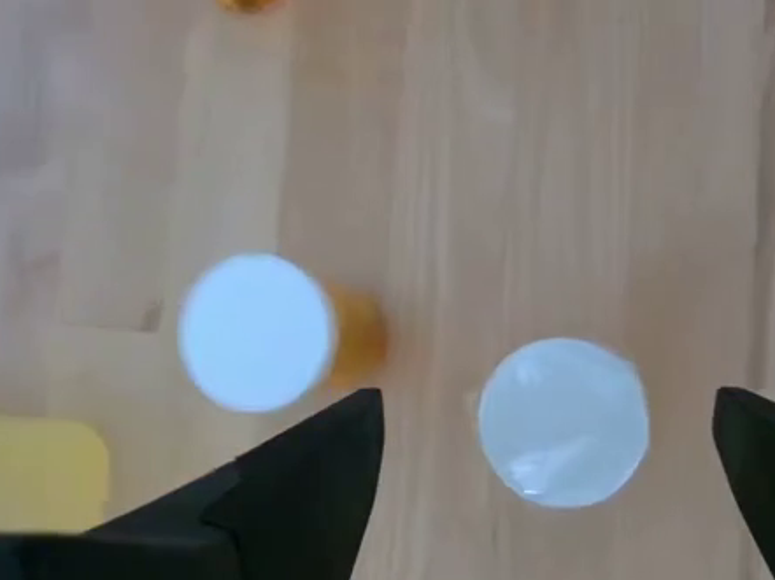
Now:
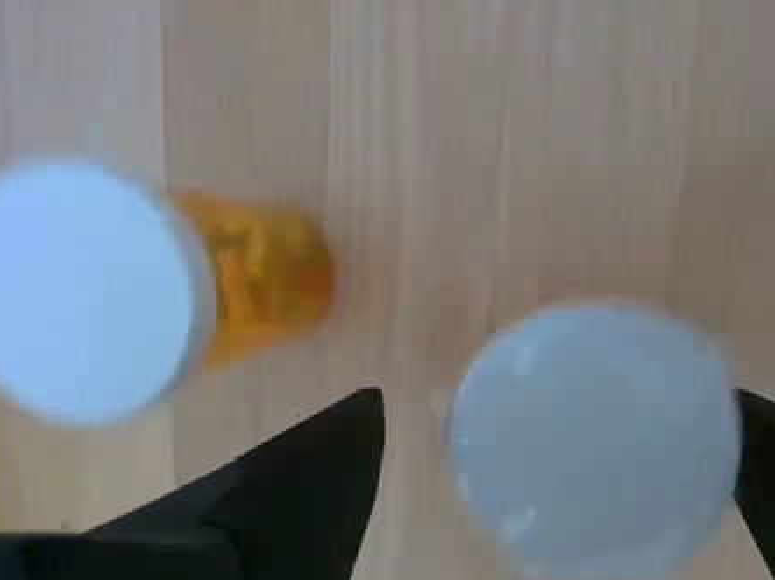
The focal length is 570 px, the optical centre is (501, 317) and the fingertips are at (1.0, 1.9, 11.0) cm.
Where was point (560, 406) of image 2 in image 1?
[545, 401]
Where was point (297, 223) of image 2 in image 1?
[364, 300]
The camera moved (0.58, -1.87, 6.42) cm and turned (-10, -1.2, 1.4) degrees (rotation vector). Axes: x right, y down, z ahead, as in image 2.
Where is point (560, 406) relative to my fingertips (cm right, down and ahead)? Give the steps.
Match in image 1: (545, 401)
Lens distortion: small
With the camera's turn undone = (545, 401) rotated by (10, 1.2, -1.4) degrees = (557, 300)
Shift in y = 300 - 406 = -106 px
Pixels from centre = 300 - 317 = -17 px
Depth = (focal length × move down - pixels from centre × move ahead) / shift = (570 × (-1.87) - (-17) × 6.42) / (-106) = (-1065.9 - (-109.14)) / (-106) = -956.76 / (-106) = 9.0 cm
Right of the camera = (x - centre x) × depth / focal length = (560 - 501) × 9.0 / 570 = 0.9 cm
Down from the camera = (y - centre y) × depth / focal length = (406 - 317) × 9.0 / 570 = 1.4 cm
Offset = (right, down, depth) - fingertips = (0.9, 1.4, 9.0) - (1.0, 1.9, 11.0) = (-0.1, -0.5, -2.0) cm
Between the fingers? maybe
